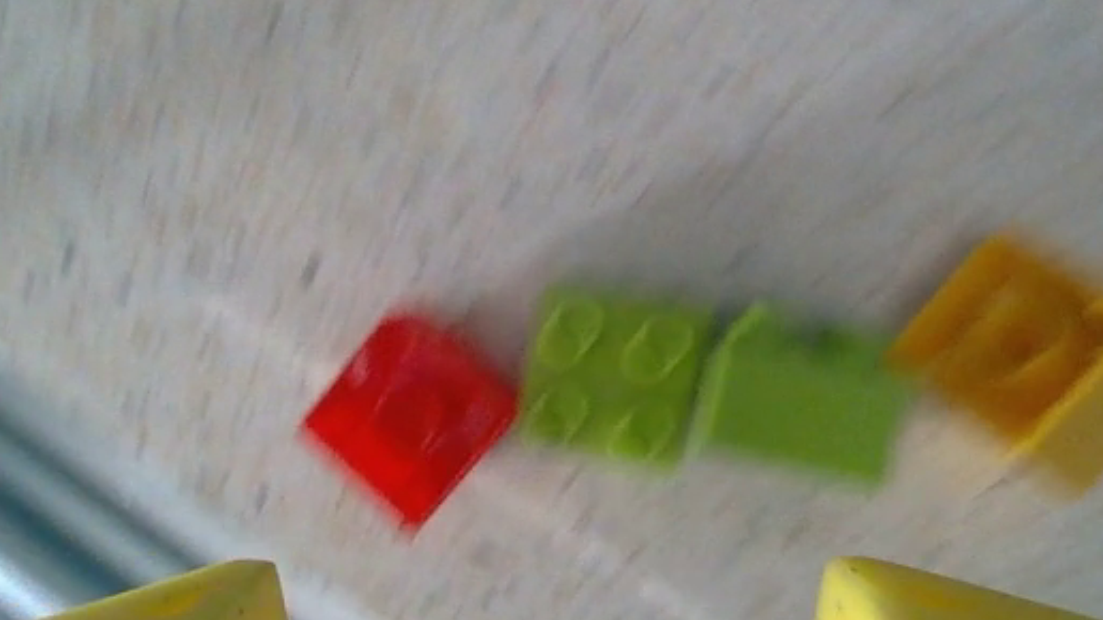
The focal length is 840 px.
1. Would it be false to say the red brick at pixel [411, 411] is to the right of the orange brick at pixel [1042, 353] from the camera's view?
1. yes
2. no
1
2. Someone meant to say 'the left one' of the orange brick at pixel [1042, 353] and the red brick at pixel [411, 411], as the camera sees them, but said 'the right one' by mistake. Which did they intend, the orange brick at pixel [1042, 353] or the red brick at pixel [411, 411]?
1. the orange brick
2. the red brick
2
